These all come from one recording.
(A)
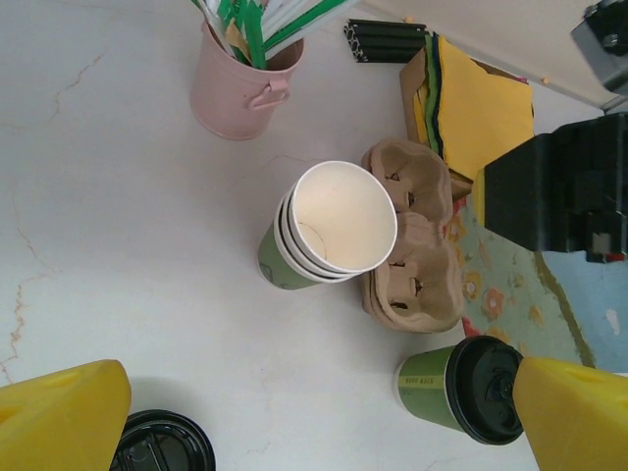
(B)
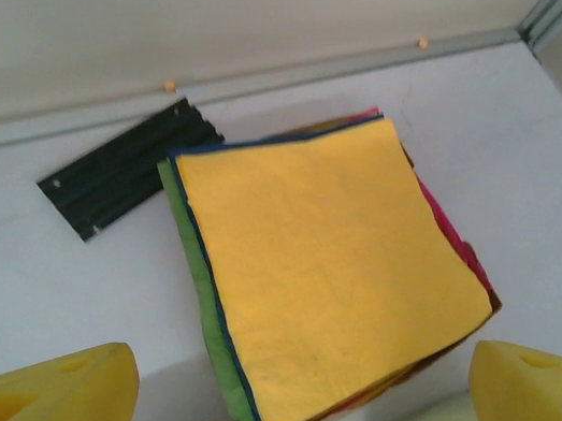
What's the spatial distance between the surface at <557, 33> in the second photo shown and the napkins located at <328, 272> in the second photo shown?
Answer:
53.5 cm
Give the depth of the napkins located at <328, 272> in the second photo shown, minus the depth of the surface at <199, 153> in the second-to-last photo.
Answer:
-9.1 cm
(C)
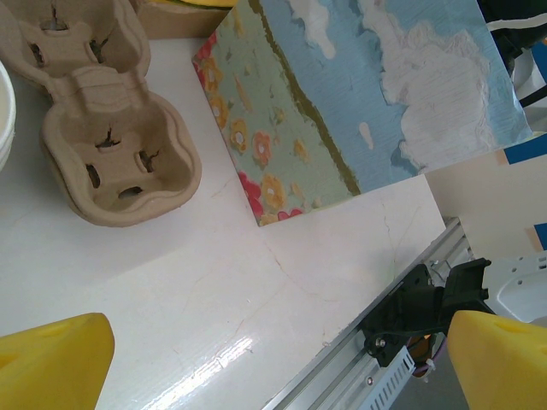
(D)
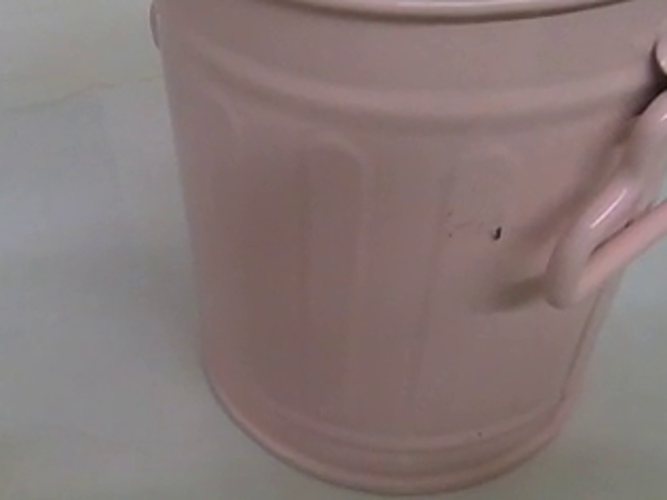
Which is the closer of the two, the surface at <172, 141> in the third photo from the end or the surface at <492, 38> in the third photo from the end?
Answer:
the surface at <172, 141> in the third photo from the end
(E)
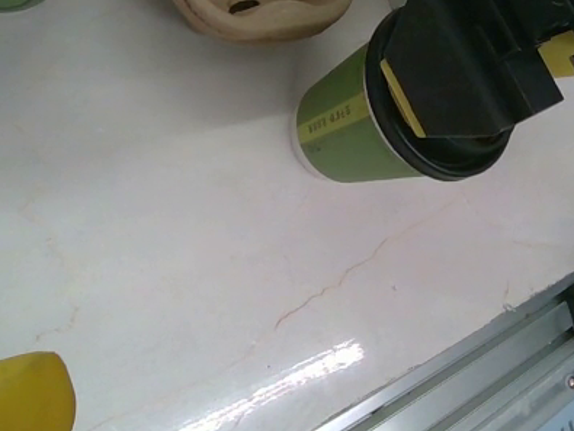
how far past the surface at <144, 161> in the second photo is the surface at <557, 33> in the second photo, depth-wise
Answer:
21.1 cm
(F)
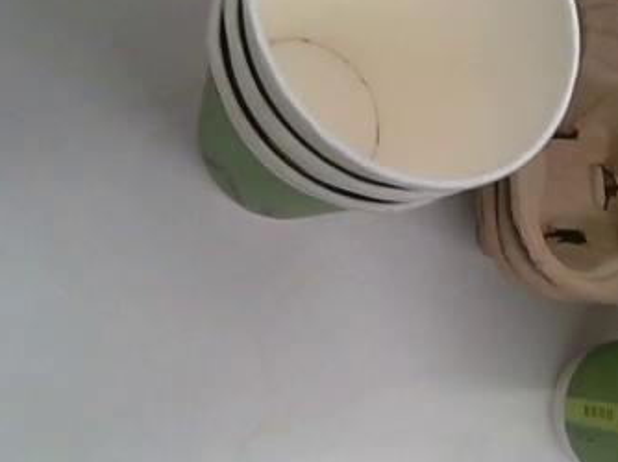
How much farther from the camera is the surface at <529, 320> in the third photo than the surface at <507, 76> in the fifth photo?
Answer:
18.2 cm
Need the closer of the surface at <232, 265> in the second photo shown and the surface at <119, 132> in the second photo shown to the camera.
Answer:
the surface at <232, 265> in the second photo shown
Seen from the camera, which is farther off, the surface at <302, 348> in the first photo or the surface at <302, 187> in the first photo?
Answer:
the surface at <302, 348> in the first photo
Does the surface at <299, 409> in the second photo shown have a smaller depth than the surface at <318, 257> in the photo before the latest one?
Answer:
yes
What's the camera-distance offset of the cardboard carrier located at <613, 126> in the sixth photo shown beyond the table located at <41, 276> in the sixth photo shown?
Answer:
4.7 cm
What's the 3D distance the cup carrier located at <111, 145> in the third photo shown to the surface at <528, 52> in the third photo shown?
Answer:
33.6 cm
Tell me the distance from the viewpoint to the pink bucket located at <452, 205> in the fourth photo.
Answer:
12.1 cm
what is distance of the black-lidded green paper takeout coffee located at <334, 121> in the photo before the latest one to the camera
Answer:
28.2 cm
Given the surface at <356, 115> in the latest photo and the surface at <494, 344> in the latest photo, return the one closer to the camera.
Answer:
the surface at <356, 115> in the latest photo
